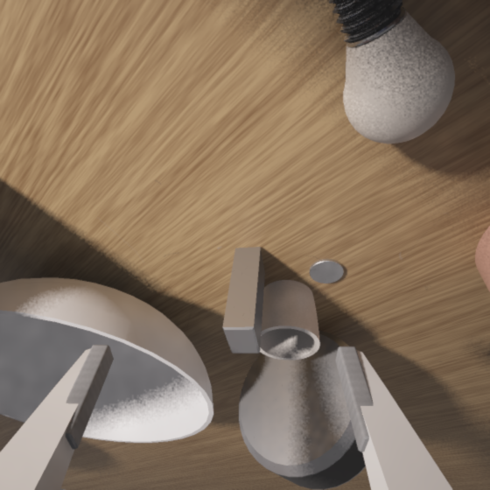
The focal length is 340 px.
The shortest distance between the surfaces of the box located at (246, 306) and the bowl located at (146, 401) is 3.1 cm.
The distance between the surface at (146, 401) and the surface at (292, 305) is 16.9 cm.
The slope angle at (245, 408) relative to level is 90°.
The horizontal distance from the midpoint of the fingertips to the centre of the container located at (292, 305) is 6.2 cm.
